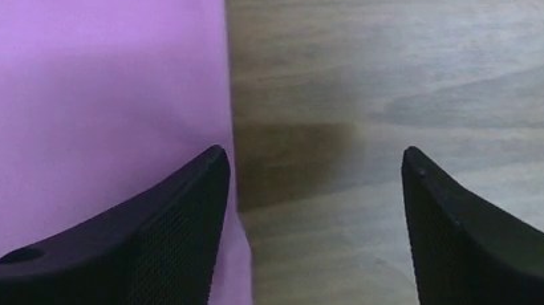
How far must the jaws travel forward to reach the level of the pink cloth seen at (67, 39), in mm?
21 mm

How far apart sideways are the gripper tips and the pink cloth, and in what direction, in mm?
67 mm to the left

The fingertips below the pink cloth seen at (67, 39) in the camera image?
yes

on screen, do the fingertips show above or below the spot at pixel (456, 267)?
above

